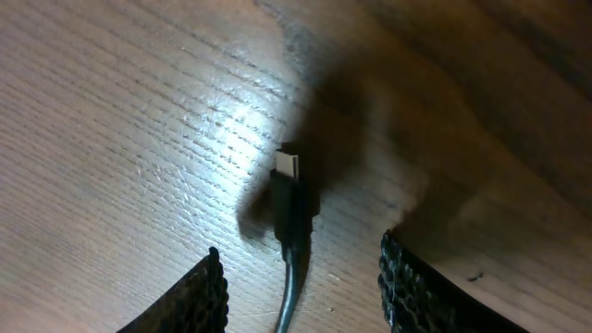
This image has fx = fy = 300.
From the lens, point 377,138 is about 78 millimeters away.
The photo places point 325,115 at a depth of 78 millimeters.
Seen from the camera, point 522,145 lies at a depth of 71 millimeters.
